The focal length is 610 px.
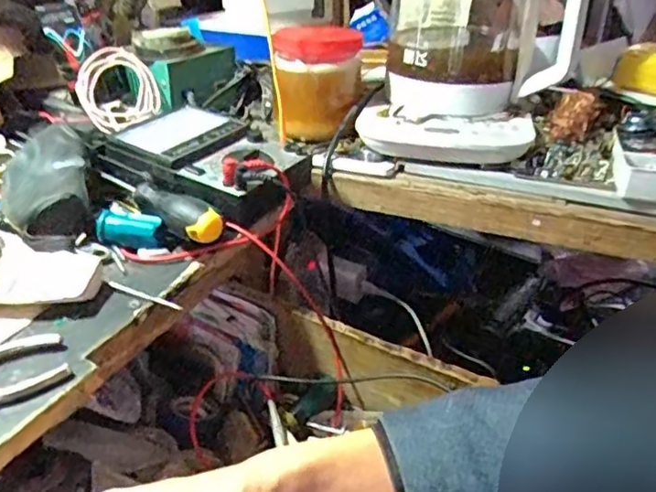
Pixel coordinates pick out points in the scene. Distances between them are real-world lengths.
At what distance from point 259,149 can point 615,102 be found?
1.155 ft

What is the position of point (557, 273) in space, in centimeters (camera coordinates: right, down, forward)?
(32.7, 4.0, 89.0)

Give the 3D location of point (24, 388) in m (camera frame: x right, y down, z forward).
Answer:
(-0.180, 0.085, 0.354)

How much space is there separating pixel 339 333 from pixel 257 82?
1.147 ft

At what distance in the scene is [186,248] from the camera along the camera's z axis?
18.93 inches

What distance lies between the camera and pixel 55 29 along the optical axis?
2.122ft

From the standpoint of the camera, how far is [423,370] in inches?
19.84

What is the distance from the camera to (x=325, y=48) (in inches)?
23.51

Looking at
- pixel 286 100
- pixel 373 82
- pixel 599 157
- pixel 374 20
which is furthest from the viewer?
pixel 374 20

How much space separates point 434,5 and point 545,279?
1.373 feet

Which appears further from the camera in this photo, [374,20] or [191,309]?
[374,20]

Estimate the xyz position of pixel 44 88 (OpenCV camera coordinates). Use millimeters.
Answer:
(-330, -184, 694)

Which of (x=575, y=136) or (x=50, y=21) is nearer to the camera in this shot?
(x=575, y=136)

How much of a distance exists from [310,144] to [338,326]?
0.215 metres

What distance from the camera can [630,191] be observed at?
0.507 m

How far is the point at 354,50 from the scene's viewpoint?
621 mm

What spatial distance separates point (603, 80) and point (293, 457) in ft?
1.634

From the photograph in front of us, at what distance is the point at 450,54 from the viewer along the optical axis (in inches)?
30.86

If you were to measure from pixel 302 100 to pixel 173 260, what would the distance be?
0.240m

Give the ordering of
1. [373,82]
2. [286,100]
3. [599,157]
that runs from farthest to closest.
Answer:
[373,82]
[286,100]
[599,157]

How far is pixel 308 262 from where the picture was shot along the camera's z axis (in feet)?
2.146

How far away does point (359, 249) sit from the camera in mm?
903

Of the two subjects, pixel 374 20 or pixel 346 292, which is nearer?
pixel 346 292
